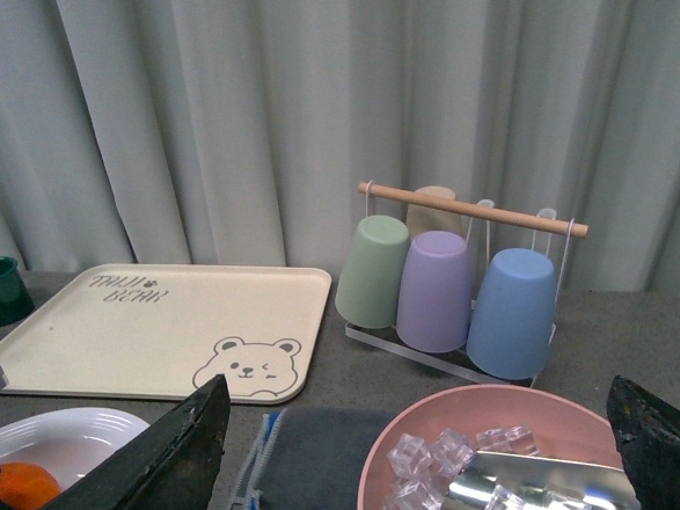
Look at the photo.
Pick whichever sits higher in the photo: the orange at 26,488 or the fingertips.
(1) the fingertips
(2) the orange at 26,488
(1) the fingertips

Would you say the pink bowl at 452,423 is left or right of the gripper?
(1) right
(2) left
(1) right

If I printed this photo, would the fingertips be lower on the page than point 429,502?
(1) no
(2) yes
(1) no

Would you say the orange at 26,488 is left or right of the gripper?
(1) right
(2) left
(2) left

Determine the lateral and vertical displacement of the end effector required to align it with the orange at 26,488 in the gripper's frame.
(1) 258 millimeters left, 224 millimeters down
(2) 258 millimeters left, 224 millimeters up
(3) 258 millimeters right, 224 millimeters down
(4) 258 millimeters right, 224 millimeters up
(1) 258 millimeters left, 224 millimeters down

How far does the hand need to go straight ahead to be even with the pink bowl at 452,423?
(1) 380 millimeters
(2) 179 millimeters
(2) 179 millimeters

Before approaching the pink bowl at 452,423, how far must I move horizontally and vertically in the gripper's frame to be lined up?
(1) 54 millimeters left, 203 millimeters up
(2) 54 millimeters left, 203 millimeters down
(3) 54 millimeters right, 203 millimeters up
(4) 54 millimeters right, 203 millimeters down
(4) 54 millimeters right, 203 millimeters down

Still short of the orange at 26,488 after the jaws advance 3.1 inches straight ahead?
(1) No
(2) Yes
(2) Yes

